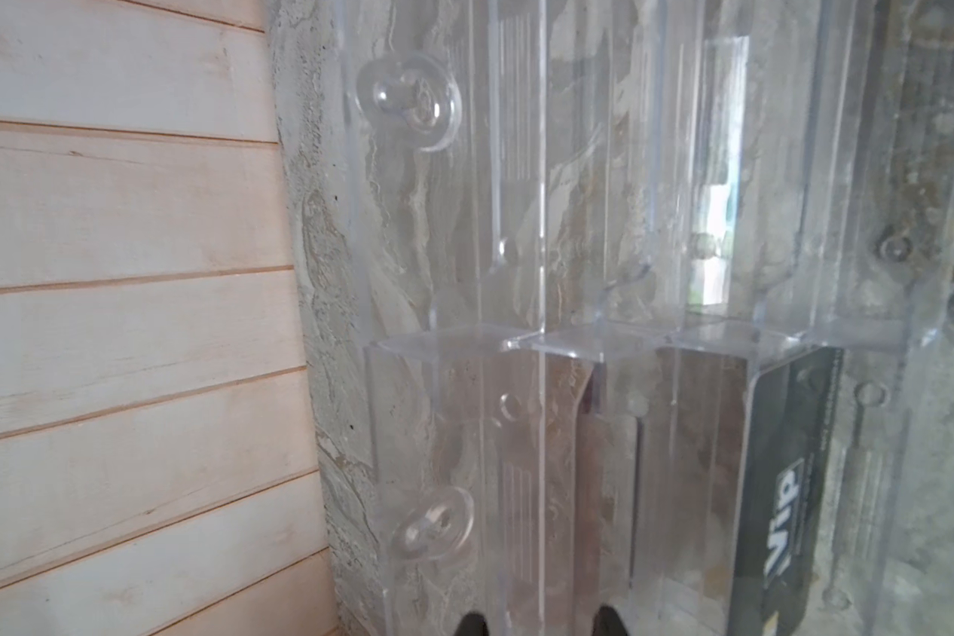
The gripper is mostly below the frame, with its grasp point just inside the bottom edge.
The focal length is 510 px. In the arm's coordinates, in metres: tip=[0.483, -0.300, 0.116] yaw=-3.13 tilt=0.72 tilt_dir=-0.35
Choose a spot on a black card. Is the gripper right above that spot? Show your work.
Black card: at (795, 391)
Spot straight below the gripper: (725, 451)
Gap right in the image ≈ 0.024 m
Gap up in the image ≈ 0.032 m
Image right, in the arm's axes = (cos(yaw), sin(yaw)) = (cos(-3.13), sin(-3.13)) = (-1.000, -0.012)
Image up, in the arm's axes = (-sin(yaw), cos(yaw)) = (0.012, -1.000)
Move = gap right · image right + gap up · image up = 0.024 · (-1.000, -0.012) + 0.032 · (0.012, -1.000) = (-0.024, -0.032) m
Target = tip + move = (0.483, -0.300) + (-0.024, -0.032) = (0.459, -0.332) m
Length of the move = √((-0.024)² + (-0.032)²) = 0.040 m
Lined up (within 0.02 m)? 0.040 ≥ 0.02, so no
